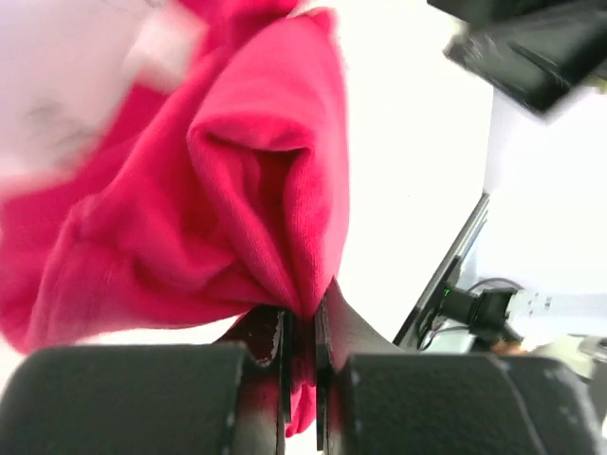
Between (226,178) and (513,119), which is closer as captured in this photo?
(226,178)

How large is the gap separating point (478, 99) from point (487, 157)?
244mm

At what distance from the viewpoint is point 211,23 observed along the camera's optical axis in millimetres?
189

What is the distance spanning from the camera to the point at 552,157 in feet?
2.441

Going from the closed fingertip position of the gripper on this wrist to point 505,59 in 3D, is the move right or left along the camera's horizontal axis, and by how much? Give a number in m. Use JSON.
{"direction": "right", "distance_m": 0.121}

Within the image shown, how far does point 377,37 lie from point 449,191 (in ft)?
1.153

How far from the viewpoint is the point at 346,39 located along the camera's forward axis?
11.33 inches

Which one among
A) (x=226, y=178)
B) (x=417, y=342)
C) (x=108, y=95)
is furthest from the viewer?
(x=417, y=342)

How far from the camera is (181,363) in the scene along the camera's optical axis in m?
0.033

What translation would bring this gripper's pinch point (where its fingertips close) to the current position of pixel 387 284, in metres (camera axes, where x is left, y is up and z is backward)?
(-0.106, -0.056, -0.345)

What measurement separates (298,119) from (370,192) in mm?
292

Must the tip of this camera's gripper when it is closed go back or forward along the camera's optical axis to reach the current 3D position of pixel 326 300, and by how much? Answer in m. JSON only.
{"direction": "back", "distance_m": 0.045}

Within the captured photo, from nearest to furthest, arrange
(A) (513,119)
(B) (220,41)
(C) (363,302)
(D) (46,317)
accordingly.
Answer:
(D) (46,317)
(B) (220,41)
(C) (363,302)
(A) (513,119)

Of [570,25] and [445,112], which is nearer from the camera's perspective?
[570,25]

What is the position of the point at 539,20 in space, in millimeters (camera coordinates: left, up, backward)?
(-129, 117, -207)

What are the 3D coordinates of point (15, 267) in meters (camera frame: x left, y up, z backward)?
(0.118, -0.016, -0.147)

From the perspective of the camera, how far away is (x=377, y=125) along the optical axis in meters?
0.363

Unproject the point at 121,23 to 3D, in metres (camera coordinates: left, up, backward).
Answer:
(0.081, 0.090, -0.160)

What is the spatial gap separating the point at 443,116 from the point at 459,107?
0.204ft

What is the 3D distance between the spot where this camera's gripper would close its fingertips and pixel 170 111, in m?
0.086

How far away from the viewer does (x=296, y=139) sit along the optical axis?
0.101 m

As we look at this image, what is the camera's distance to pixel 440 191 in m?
0.573

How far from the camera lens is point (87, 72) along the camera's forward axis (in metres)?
0.154

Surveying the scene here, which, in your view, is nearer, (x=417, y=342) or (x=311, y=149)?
(x=311, y=149)

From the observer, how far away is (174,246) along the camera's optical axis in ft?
0.386

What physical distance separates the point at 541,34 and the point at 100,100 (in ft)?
0.778

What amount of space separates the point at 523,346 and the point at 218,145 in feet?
2.225
